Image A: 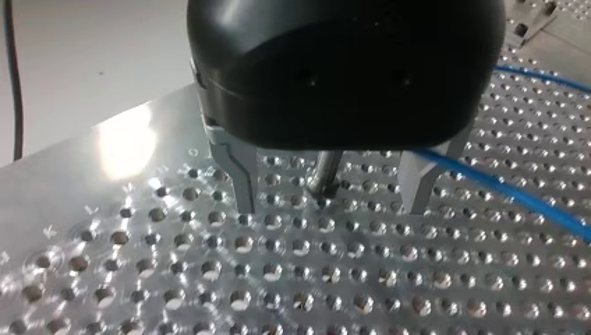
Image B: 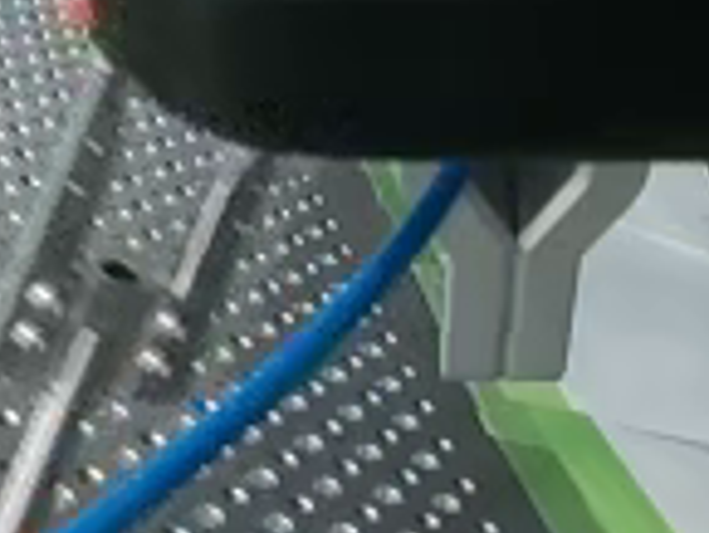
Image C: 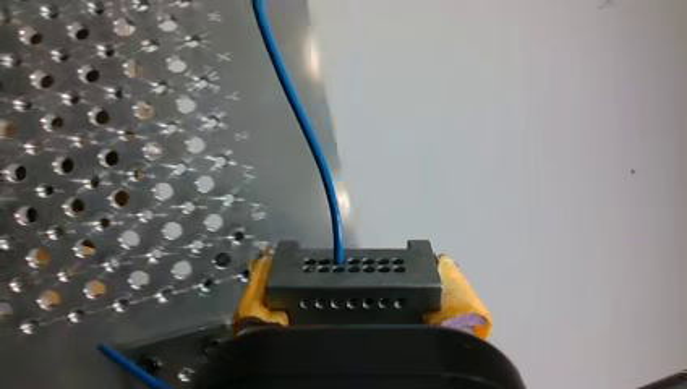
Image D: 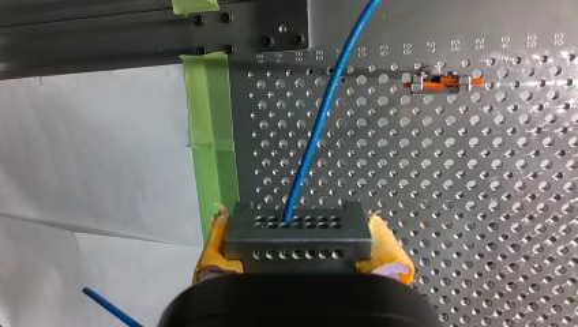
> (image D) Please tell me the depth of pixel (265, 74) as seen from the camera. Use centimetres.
Roughly 40.9 cm
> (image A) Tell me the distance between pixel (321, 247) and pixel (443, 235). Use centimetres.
Roughly 7.0 cm
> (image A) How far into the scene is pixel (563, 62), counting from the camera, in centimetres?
Roughly 37.8 cm
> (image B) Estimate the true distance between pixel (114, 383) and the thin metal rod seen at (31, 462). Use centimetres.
Roughly 1.9 cm
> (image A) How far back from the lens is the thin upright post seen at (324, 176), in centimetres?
Roughly 22.7 cm
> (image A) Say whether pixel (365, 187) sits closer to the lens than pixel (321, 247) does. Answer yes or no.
No
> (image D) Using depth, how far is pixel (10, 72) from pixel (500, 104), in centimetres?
Roughly 54.5 cm
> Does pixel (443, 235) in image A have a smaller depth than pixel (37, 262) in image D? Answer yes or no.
Yes
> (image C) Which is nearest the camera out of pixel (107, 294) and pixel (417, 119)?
Pixel (107, 294)
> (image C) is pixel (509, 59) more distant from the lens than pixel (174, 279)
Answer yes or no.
Yes
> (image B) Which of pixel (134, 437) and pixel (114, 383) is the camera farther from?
Pixel (134, 437)
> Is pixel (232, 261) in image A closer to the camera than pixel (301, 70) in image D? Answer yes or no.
Yes
